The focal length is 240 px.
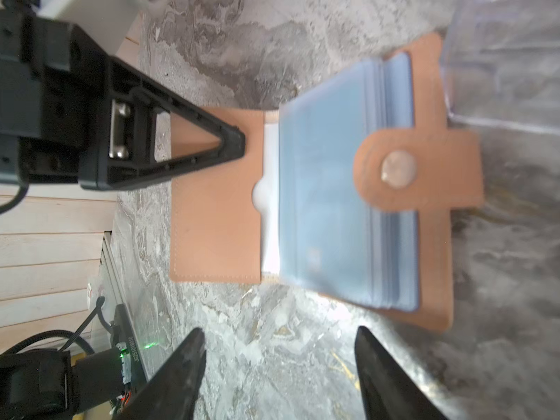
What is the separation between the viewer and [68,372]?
11.53 inches

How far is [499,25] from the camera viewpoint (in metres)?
0.082

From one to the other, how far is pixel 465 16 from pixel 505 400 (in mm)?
128

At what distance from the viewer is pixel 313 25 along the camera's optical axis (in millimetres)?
140

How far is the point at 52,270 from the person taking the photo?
0.513m

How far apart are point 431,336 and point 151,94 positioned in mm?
168

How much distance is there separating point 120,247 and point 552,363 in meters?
0.529

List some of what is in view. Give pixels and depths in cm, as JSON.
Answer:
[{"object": "flap pocket", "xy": [268, 189], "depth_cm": 14.0}]

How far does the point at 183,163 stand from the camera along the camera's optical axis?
133 mm

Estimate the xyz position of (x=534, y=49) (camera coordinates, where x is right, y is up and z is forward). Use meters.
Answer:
(0.083, 0.049, 0.076)

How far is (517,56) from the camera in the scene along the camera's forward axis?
0.257ft

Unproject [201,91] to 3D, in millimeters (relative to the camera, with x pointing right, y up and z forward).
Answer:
(-80, 112, 237)

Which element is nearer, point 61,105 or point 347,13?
point 61,105

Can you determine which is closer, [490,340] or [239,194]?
[490,340]

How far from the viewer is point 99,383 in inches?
12.04

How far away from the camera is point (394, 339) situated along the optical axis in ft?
0.336

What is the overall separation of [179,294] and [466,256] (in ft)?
0.836

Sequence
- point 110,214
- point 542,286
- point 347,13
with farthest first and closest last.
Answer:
point 110,214, point 347,13, point 542,286
